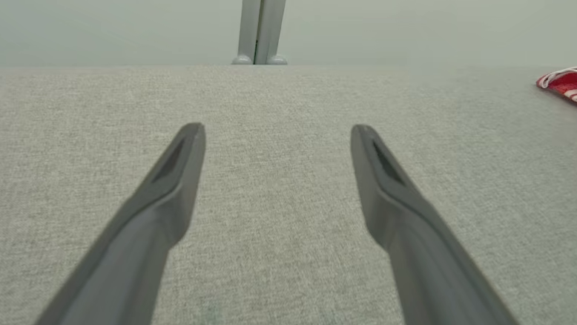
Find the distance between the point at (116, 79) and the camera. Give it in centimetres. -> I'd estimate 29.1 cm.
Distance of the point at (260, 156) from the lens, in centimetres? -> I'd say 23.4 cm.
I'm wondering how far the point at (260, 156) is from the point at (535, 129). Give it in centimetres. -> Around 25.7 cm, point to point.
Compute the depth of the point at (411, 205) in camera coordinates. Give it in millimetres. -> Approximately 80 mm.
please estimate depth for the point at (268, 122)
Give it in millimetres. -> 268 mm or so.
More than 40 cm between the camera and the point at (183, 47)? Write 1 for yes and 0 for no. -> 1
